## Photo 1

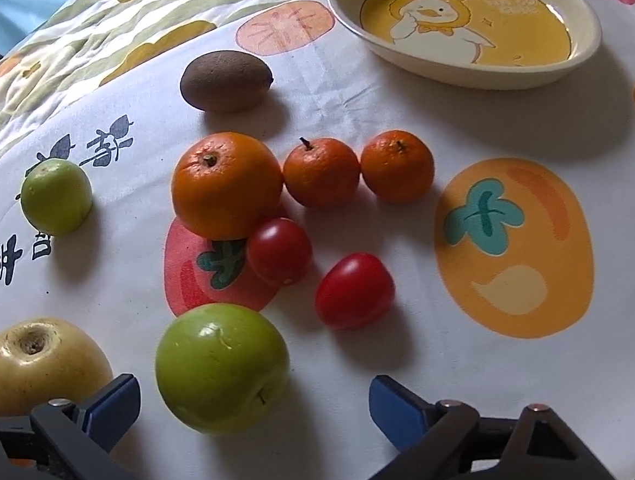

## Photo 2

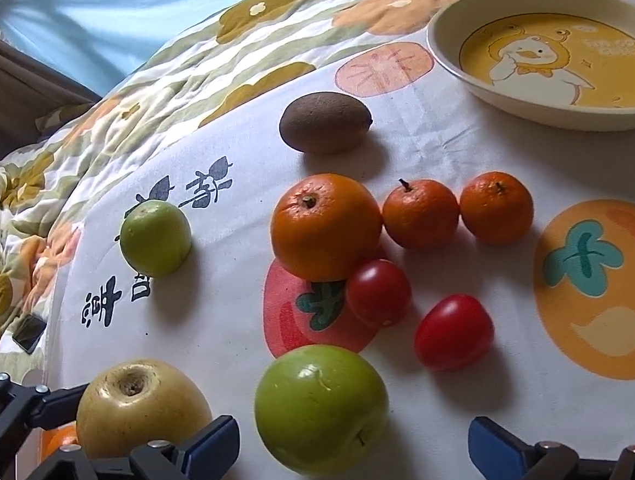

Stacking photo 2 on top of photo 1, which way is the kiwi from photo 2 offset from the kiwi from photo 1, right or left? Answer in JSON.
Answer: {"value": "right"}
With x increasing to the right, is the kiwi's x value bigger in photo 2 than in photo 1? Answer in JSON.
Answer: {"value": "yes"}
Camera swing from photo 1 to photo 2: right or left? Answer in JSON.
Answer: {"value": "left"}
